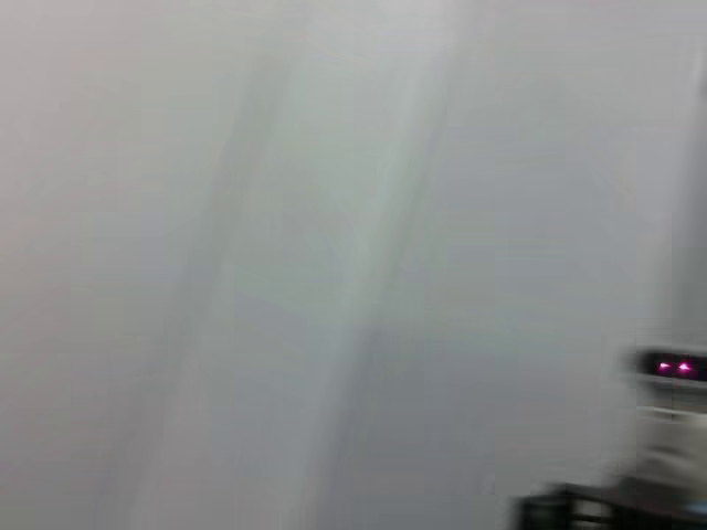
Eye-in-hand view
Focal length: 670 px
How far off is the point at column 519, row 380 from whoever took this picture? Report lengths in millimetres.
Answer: 888
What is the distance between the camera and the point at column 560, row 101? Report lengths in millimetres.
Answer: 980
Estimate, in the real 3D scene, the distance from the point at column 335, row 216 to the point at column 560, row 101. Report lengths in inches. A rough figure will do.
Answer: 15
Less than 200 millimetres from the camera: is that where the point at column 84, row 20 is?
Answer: No
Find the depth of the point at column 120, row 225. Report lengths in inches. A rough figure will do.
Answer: 24
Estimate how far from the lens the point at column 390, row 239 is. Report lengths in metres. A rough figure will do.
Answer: 1.00
